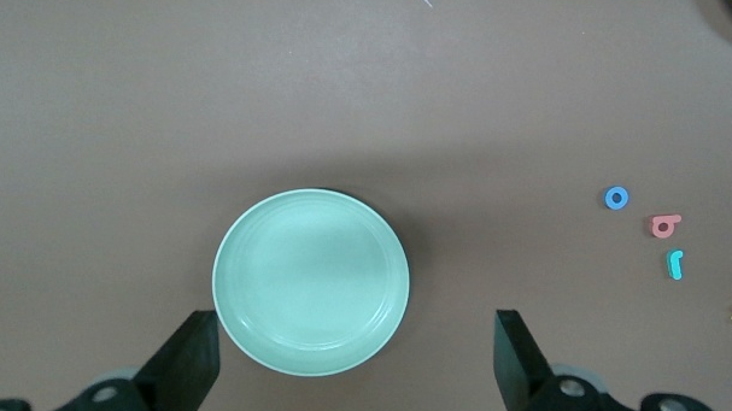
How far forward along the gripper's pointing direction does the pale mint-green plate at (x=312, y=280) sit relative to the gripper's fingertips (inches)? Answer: 12.6 in.
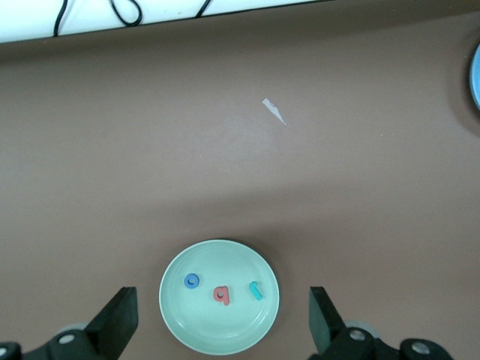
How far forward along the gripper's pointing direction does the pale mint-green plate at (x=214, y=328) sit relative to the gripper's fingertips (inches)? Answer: 12.5 in.
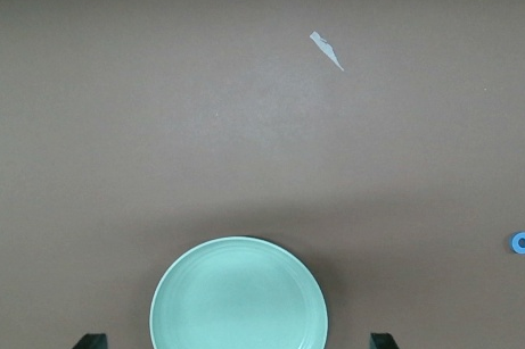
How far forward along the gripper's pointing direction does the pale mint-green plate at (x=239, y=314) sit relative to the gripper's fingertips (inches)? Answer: 13.3 in.
